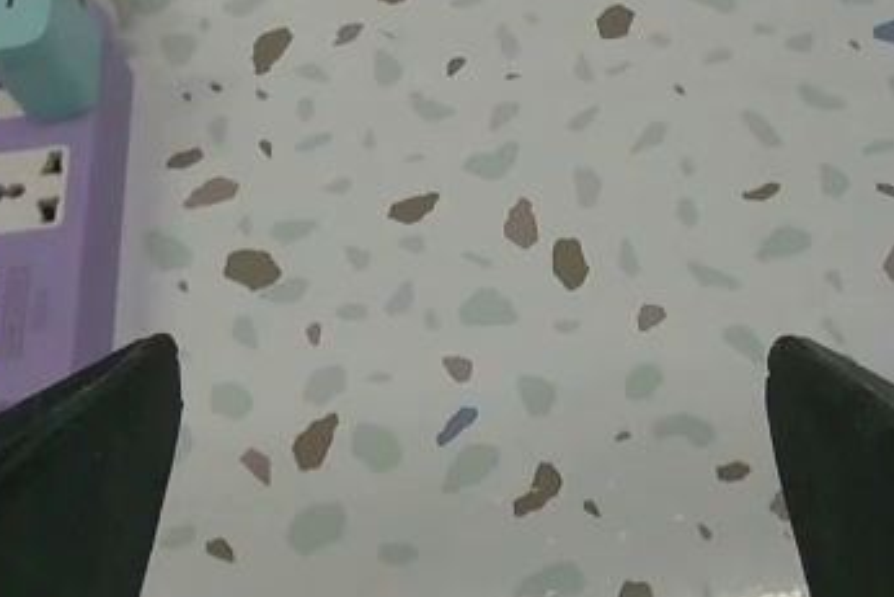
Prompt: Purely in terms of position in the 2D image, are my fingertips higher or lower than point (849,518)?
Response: higher

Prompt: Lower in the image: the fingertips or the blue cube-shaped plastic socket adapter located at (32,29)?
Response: the fingertips

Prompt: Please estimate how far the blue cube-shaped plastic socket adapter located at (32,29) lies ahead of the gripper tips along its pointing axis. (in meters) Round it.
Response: approx. 0.18 m

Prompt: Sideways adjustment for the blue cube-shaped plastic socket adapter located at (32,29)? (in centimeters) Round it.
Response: 15 cm to the left

